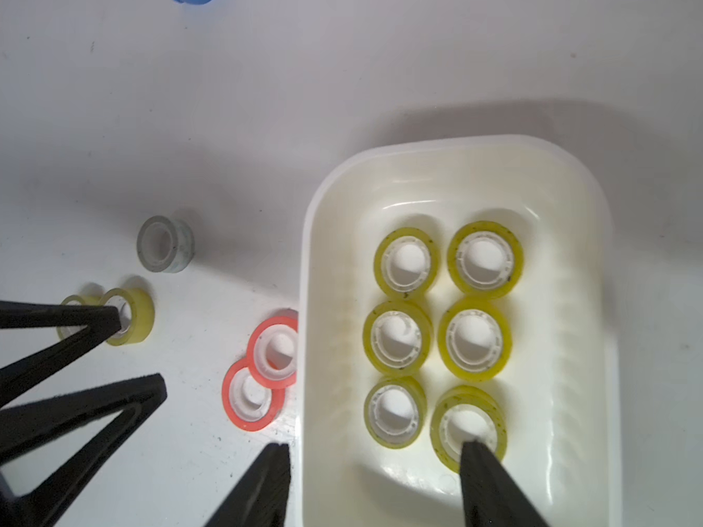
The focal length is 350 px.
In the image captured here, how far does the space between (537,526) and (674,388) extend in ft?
0.703

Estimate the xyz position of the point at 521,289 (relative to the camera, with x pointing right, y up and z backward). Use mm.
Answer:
(115, -17, -233)

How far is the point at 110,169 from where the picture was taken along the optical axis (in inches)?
14.07

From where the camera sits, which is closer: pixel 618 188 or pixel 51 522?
pixel 51 522

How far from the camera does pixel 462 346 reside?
9.34 inches

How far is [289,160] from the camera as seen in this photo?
0.296 m

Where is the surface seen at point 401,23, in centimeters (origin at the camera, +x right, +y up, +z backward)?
(4.0, 17.6, -27.4)

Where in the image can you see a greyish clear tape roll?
(165, 243)

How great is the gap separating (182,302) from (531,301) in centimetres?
28.5

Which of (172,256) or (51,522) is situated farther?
(172,256)

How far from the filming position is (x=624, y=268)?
0.216 m

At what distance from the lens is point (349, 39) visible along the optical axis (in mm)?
287

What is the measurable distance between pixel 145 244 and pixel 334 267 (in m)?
0.191

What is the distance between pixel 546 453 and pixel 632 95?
0.739 feet

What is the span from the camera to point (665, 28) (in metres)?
0.217

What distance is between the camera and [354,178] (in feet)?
0.736

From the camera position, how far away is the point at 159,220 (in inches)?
12.61

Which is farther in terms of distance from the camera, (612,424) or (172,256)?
(172,256)
